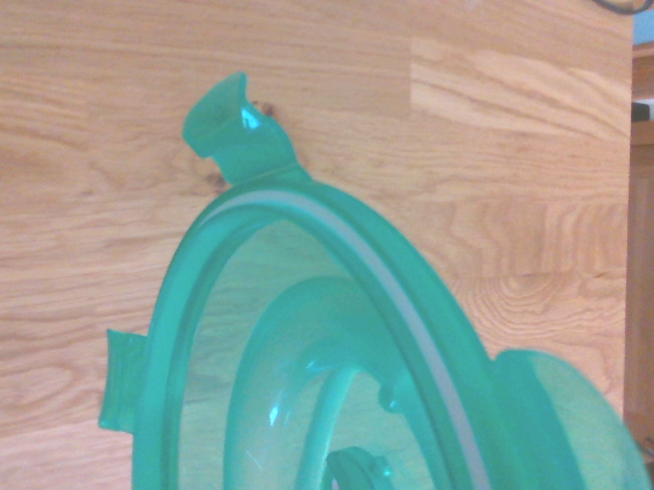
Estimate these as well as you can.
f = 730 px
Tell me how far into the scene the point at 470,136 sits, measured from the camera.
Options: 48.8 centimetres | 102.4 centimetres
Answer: 48.8 centimetres
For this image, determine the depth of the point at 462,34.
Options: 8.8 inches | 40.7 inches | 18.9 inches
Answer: 18.9 inches
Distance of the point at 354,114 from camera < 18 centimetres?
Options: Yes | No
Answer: No
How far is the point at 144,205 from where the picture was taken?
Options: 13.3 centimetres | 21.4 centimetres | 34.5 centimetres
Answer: 34.5 centimetres
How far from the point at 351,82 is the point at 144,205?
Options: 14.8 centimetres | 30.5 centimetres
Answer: 14.8 centimetres
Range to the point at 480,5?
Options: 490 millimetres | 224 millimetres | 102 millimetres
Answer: 490 millimetres
